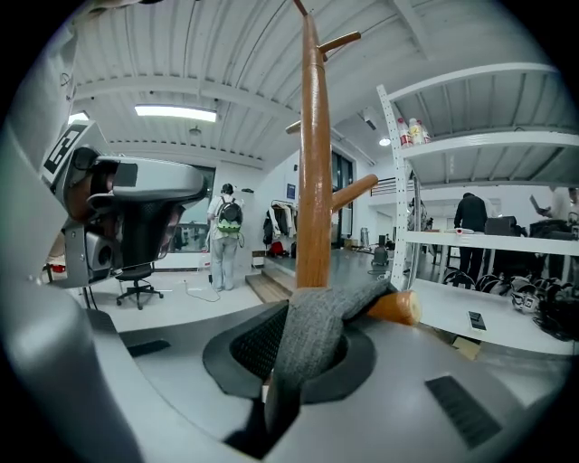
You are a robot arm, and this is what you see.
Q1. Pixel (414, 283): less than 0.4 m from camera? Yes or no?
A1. No.

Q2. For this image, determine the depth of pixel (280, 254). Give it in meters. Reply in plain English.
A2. It's 3.88 m away.

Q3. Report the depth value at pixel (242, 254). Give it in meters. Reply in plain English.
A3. About 3.29 m.

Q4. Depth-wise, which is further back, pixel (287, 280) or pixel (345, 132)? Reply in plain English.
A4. Pixel (345, 132) is further.

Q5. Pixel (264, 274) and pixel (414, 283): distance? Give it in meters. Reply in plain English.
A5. Just about 2.65 m.

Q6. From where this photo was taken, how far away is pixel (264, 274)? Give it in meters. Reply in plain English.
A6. About 2.89 m.

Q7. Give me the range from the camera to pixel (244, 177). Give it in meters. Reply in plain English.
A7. It's about 3.25 m away.

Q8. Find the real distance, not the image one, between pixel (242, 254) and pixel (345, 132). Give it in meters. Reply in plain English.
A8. My estimate is 5.48 m.

